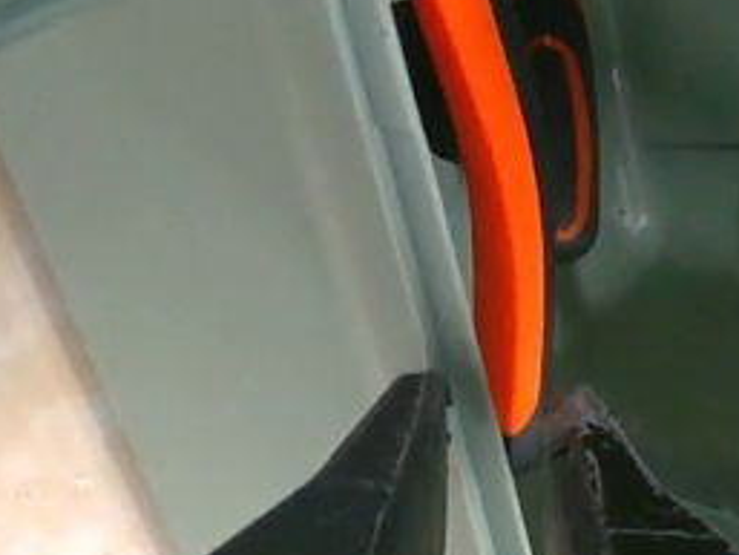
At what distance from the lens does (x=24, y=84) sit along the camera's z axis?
0.198 metres

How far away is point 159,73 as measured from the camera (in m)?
0.165

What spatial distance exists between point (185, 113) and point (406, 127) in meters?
0.041

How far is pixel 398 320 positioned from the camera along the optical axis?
0.492 ft

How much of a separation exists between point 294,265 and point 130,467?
10.7 cm

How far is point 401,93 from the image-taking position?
0.443ft

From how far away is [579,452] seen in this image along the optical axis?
0.116 metres

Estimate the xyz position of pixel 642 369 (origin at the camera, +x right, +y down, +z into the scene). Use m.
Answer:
(0.075, 0.025, 0.332)

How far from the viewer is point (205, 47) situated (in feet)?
0.501

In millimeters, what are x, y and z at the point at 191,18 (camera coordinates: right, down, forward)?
(-21, -31, 152)

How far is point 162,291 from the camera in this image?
20.2 centimetres

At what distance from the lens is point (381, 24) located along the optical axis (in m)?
0.131

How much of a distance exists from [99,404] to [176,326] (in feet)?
0.167

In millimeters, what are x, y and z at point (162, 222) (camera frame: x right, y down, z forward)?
(-30, -8, 190)

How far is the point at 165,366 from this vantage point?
8.50 inches
